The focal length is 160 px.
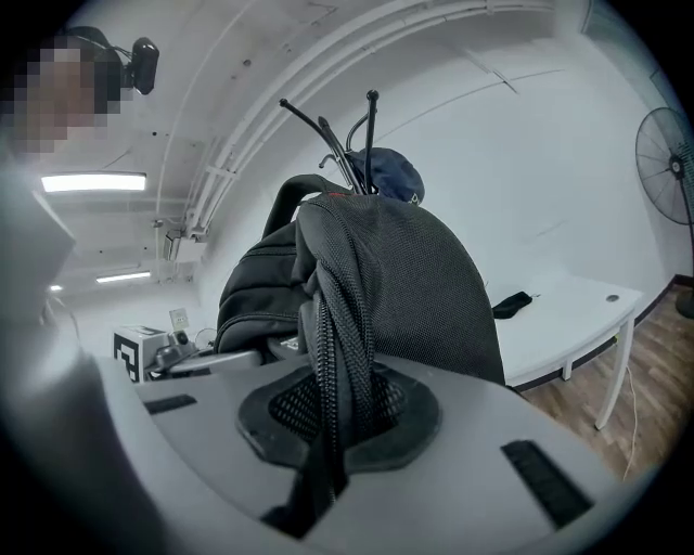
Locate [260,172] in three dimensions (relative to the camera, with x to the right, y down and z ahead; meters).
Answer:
(-1.075, -1.261, 1.705)

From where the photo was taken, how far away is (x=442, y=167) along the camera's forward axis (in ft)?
2.788

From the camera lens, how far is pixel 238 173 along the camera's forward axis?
1.395m

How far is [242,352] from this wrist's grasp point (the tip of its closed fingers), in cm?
11.2

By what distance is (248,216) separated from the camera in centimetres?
190.1

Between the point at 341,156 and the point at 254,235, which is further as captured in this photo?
the point at 254,235

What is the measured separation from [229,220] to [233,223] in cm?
17.1

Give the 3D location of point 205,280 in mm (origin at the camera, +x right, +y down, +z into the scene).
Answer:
(-3268, 132, 3083)

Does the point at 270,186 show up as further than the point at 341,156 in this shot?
Yes

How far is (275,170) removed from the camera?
5.195 feet

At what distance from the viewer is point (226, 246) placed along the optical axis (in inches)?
91.07

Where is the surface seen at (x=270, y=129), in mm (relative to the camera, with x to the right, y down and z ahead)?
(-679, -1280, 1085)

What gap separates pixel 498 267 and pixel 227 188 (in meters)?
2.566

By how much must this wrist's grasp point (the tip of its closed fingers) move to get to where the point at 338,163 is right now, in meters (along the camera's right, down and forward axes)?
(-0.016, -0.344, 0.274)

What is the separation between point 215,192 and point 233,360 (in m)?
2.304

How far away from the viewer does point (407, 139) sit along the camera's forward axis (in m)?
0.929

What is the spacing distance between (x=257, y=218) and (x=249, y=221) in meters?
0.187

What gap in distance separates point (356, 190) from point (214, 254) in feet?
11.219

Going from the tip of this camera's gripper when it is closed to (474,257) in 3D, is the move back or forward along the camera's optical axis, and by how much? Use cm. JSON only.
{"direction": "forward", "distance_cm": 72.0}

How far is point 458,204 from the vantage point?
33.08 inches

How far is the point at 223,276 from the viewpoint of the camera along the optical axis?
250.1 centimetres

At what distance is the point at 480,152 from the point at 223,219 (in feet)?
10.746

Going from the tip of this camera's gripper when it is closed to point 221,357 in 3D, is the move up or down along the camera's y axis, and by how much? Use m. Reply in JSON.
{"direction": "down", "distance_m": 0.029}

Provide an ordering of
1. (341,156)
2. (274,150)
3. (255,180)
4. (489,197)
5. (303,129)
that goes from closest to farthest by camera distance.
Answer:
(341,156)
(489,197)
(303,129)
(274,150)
(255,180)

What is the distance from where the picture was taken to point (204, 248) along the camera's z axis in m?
2.565

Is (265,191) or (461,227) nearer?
(461,227)

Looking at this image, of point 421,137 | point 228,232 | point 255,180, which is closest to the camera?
point 421,137
